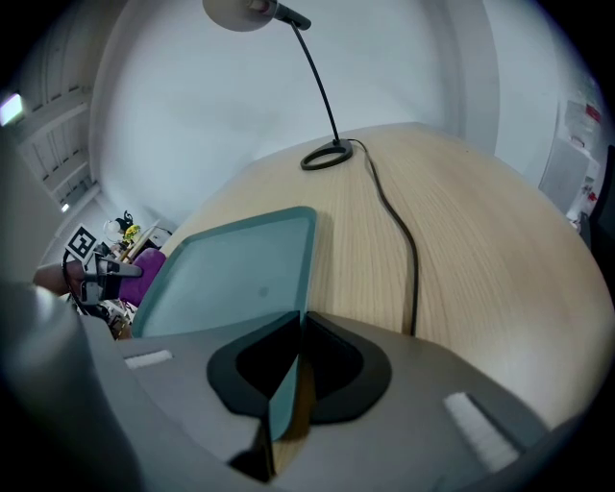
Check whether the surface at (191,181) lies at a greater depth than the surface at (295,376). Reply YES or NO. YES
Can you tell how far the surface at (433,239) is from the camera? A rough figure will do. Answer in a sentence. The distance between the lens and the surface at (433,239) is 0.11 metres.
I'd like to know which is nearer the camera: the surface at (227,133) or the surface at (283,185). Answer in a sentence. Of the surface at (227,133) and the surface at (283,185), the shallower in depth is the surface at (283,185).
For this image, determine the depth of the surface at (351,153). A rough figure will do. Answer in a sentence. From the viewpoint of this photo, the surface at (351,153) is 0.30 metres away.
Give me the range from the camera to the surface at (393,191). A rough figure will do. Answer in a sentence. The depth of the surface at (393,191) is 0.17 metres.
In three-dimensional space, how far apart are the surface at (351,153) and the surface at (433,239)? A rough figure will do. Answer in a sentence. The surface at (433,239) lies at a distance from the surface at (351,153) of about 0.28 metres.
Q: distance between the surface at (295,376) and the surface at (283,185)? A rough figure will do. Answer in a sentence. The straight-line distance between the surface at (295,376) and the surface at (283,185) is 0.32 metres.
